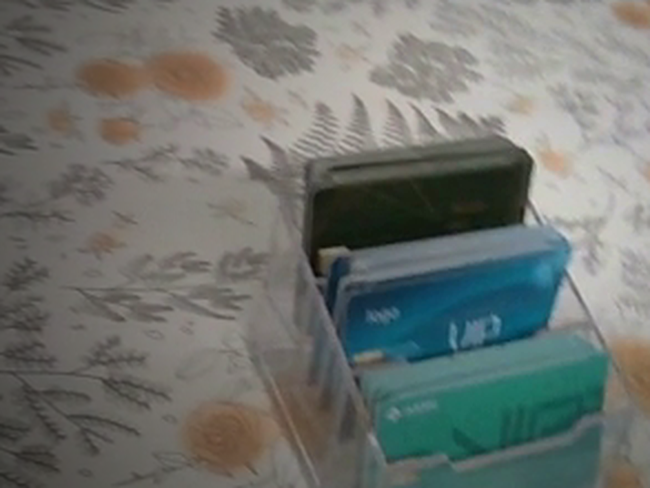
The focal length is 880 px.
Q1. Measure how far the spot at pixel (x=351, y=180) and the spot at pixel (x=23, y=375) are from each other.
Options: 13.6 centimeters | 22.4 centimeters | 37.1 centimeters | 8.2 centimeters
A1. 13.6 centimeters

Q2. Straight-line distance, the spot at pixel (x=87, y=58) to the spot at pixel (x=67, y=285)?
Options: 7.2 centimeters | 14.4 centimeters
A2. 14.4 centimeters

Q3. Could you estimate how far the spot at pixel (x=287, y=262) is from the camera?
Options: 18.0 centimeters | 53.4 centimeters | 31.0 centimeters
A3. 31.0 centimeters

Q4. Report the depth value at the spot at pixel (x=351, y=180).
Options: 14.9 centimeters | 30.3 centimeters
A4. 30.3 centimeters

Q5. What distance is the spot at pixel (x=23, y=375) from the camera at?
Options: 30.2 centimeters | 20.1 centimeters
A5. 30.2 centimeters

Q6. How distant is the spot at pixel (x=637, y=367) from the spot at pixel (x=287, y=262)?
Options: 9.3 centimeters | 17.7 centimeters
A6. 17.7 centimeters

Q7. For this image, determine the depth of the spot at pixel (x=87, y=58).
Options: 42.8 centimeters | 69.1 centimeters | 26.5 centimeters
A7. 42.8 centimeters

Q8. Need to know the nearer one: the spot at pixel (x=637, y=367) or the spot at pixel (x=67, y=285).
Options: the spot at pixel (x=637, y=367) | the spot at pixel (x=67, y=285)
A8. the spot at pixel (x=67, y=285)

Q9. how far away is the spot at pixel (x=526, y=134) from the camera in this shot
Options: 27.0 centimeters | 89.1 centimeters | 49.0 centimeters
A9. 49.0 centimeters

